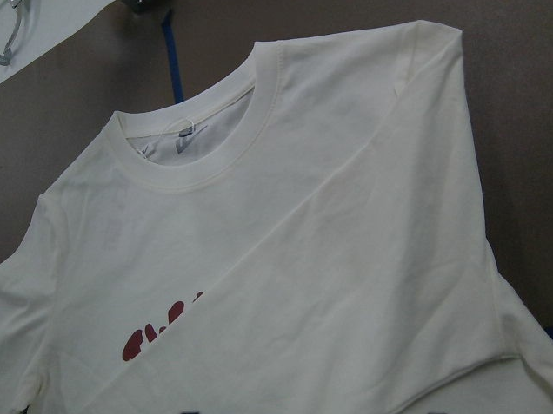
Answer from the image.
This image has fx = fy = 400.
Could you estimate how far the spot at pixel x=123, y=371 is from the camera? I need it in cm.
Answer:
Roughly 36.3 centimetres
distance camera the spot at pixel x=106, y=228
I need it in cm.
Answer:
Roughly 40.0 centimetres
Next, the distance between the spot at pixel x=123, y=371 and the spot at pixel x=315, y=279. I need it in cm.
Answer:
Roughly 20.2 centimetres
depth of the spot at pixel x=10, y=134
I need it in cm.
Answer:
Roughly 49.3 centimetres
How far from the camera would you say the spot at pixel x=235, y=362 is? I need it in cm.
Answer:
Roughly 31.5 centimetres
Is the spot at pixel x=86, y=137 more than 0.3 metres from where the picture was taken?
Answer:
Yes
